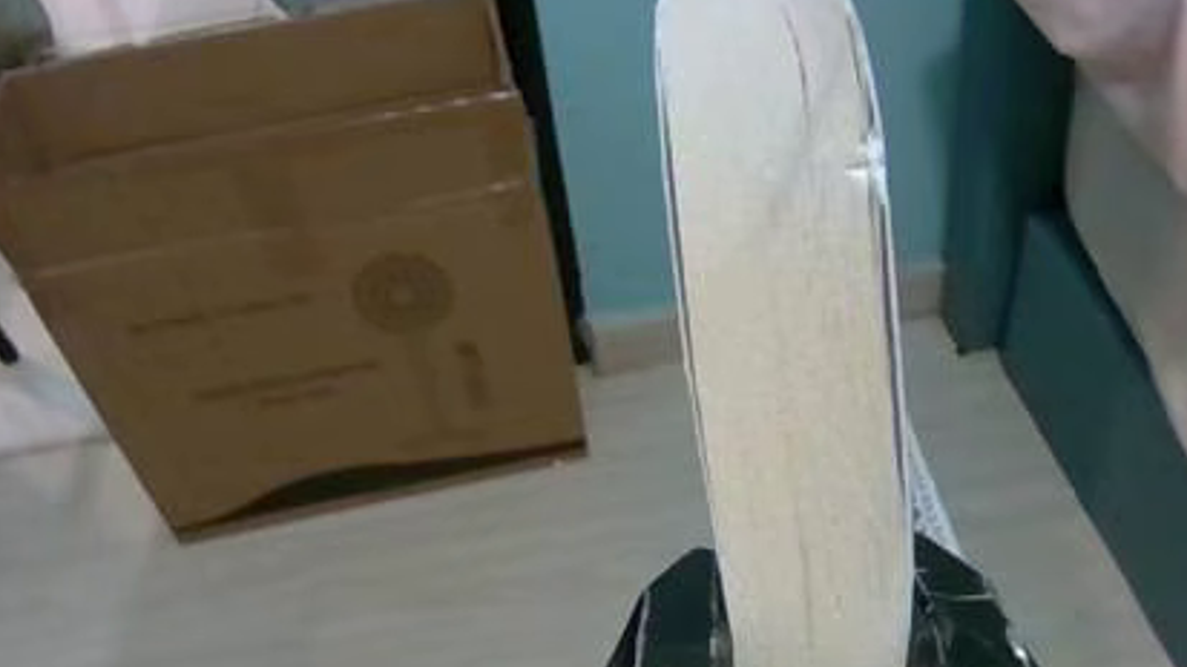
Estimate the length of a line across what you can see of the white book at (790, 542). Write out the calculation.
Physical size ≈ 1.3 cm
Edges: (718, 549), (909, 532)
Size in the image = √((909 - 718)² + (549 - 532)²) = 192 px
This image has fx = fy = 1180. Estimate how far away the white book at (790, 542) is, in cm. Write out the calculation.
Depth = focal length × physical size / size in the image = 1180 × 1.3 / 192 = 8.0 cm
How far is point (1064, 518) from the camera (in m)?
1.069
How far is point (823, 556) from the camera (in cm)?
8.0
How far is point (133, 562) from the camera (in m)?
1.075
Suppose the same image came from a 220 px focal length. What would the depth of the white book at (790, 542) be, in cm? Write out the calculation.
Depth = focal length × physical size / size in the image = 220 × 1.3 / 192 = 1.5 cm
